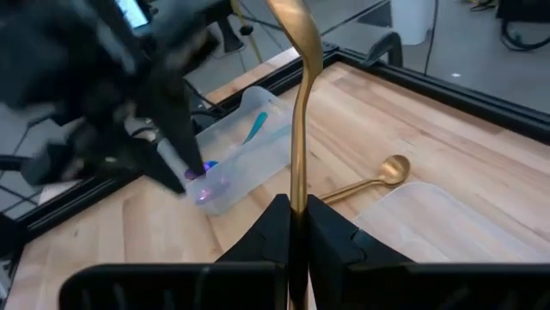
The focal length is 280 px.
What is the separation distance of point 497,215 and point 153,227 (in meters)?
0.447

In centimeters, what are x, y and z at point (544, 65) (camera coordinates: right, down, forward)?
(153.3, -51.2, 156.1)

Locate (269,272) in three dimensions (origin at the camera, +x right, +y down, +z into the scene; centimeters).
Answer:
(0.0, 1.4, 3.5)

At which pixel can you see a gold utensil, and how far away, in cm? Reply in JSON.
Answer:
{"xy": [299, 112], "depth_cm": 9.7}

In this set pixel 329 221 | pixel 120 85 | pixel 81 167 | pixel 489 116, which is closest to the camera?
pixel 329 221

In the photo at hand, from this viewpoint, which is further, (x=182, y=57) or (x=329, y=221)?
(x=182, y=57)

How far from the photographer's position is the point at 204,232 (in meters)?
0.395

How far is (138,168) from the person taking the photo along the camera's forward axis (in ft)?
0.709

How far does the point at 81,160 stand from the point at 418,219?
33.2 cm

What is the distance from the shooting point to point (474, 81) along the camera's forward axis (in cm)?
165.5

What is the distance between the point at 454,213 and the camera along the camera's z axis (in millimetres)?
298

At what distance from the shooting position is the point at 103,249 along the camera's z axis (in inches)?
17.21

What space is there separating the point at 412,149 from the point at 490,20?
2410 millimetres

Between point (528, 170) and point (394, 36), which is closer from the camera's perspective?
point (528, 170)

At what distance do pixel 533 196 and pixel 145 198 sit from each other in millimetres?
537

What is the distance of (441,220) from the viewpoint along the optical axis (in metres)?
0.298

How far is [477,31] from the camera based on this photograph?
78.88 inches

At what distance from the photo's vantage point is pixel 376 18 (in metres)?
2.661
